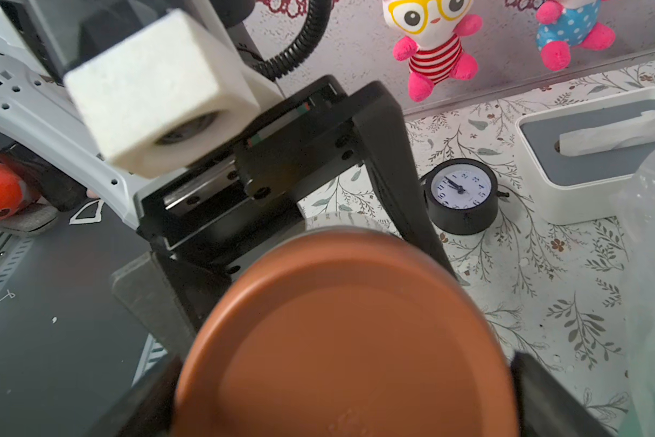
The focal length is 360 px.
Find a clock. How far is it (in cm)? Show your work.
Pixel: (460, 183)
Endpoints: (455, 158), (468, 234)
Apparent span = √((468 - 455)² + (234 - 158)²) = 77 px
True span ≈ 9.3 cm
Depth = focal length × true span / apparent span = 360 × 9.3 / 77 = 43.5 cm
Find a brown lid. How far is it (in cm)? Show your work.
Pixel: (346, 389)
Endpoints: (185, 365), (506, 365)
Apparent span = 506 - 185 = 321 px
True span ≈ 6.7 cm
Depth = focal length × true span / apparent span = 360 × 6.7 / 321 = 7.5 cm
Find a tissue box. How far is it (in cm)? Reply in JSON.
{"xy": [572, 185], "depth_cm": 38.3}
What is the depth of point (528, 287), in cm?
38.0
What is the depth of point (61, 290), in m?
0.568
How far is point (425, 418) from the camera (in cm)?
7.5
